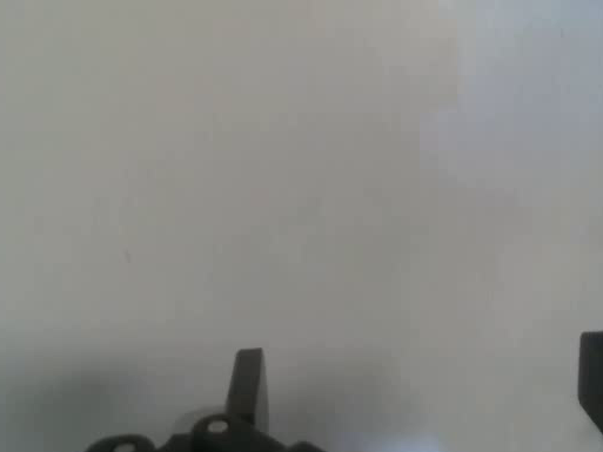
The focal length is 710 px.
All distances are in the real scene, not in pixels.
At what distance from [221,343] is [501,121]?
16.0 centimetres

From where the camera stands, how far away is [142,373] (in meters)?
0.318

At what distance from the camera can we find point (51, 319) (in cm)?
31.2

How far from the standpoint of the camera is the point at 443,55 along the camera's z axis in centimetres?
31.5

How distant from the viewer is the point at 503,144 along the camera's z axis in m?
0.322

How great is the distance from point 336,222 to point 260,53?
81mm

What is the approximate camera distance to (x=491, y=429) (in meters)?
0.334

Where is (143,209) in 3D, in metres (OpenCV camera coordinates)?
(-0.069, -0.007, 0.311)

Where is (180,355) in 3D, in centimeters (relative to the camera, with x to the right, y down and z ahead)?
(-5.5, 5.8, 31.8)

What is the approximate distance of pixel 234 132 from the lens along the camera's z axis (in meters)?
0.311

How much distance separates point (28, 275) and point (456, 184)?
19.3cm

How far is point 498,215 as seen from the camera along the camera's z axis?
1.067ft

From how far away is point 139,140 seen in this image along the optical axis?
12.12 inches

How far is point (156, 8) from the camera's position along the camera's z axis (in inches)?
11.94

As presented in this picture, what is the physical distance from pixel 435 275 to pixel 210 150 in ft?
0.380

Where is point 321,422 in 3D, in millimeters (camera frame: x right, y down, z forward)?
(9, 91, 327)

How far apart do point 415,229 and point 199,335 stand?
109mm

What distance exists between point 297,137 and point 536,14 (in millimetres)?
117
